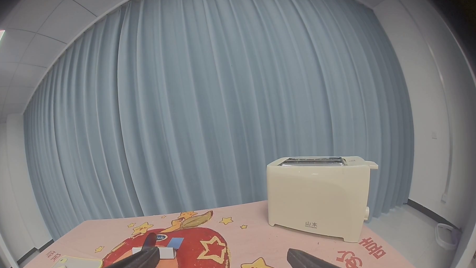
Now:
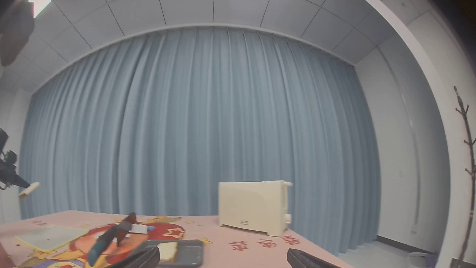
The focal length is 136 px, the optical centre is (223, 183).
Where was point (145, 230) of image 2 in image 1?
[172, 251]
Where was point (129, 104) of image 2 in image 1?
[120, 82]
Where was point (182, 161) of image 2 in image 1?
[197, 134]
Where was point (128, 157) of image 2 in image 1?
[134, 142]
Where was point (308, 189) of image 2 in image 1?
[346, 149]
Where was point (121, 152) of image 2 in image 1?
[125, 138]
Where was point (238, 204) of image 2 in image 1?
[302, 200]
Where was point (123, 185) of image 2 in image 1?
[136, 175]
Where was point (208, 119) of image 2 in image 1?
[218, 76]
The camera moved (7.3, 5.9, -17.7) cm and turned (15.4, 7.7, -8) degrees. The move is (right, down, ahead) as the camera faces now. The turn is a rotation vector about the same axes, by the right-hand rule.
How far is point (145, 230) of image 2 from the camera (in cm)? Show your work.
Match in image 1: (172, 251)
Lens distortion: too large to triangulate
Depth by eye ≈ 38.7 cm
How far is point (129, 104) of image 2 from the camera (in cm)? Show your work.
Match in image 1: (120, 82)
Lens distortion: too large to triangulate
Depth by eye ≈ 103.6 cm
